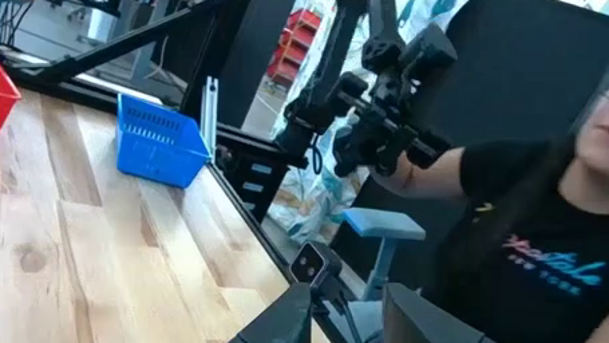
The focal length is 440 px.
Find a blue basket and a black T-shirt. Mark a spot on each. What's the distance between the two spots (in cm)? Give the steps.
Blue basket: pixel (165, 154), depth ~ 53.3 cm
Black T-shirt: pixel (581, 264), depth ~ 53.1 cm
Gap across the image ~ 53.1 cm
Depth gap = 53.3 - 53.1 = 0.2 cm
Straight-line distance = sqrt(gap across the image**2 + depth gap**2) = sqrt(53.1**2 + 0.2**2) = 53.1 cm
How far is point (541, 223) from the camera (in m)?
0.575
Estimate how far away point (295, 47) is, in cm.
332.9
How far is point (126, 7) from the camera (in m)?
1.534
